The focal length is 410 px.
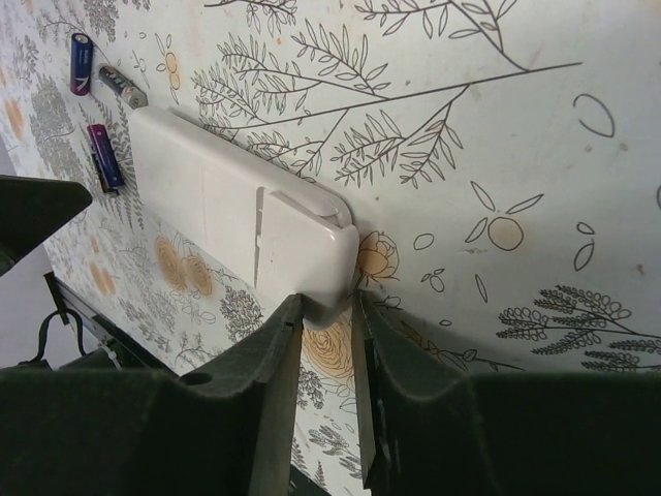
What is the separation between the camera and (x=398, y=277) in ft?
0.447

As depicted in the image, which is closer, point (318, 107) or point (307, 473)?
point (318, 107)

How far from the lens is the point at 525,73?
0.090 metres

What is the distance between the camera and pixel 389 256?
13.6 cm

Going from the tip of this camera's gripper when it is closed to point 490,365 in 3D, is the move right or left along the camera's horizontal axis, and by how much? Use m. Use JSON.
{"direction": "right", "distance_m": 0.050}

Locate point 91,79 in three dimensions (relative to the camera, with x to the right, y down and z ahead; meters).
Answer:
(-0.157, -0.113, 0.262)

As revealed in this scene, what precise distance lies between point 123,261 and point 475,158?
0.327 m

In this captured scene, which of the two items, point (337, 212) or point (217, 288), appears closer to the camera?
point (337, 212)

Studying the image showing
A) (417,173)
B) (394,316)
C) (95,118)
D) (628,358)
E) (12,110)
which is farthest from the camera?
(12,110)

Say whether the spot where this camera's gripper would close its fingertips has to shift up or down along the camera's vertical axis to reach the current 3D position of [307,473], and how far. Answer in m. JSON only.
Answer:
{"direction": "down", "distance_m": 0.111}

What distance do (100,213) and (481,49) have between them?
34.6 centimetres

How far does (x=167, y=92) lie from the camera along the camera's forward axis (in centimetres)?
20.1

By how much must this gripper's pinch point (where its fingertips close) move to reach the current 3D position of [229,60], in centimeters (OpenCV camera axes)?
(-3.9, -9.5, 1.0)

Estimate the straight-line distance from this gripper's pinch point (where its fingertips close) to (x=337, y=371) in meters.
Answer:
0.046

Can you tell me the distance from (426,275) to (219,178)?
0.088 m

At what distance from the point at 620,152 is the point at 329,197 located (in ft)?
0.269

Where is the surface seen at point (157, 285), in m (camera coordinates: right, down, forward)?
(-0.132, 0.025, 0.307)

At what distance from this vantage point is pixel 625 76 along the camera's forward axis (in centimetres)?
7.8

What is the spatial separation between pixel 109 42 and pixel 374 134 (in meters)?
0.192

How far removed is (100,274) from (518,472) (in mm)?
468

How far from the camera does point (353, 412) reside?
0.596 feet

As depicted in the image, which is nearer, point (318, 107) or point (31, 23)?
point (318, 107)

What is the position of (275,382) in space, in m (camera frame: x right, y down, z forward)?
(-0.011, 0.026, 0.081)

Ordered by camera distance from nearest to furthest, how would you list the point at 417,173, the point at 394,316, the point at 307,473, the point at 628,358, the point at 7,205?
1. the point at 628,358
2. the point at 417,173
3. the point at 394,316
4. the point at 7,205
5. the point at 307,473

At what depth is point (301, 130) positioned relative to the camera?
0.145 metres

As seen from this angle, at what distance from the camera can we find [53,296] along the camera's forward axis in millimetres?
664

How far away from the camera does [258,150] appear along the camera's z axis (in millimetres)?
166
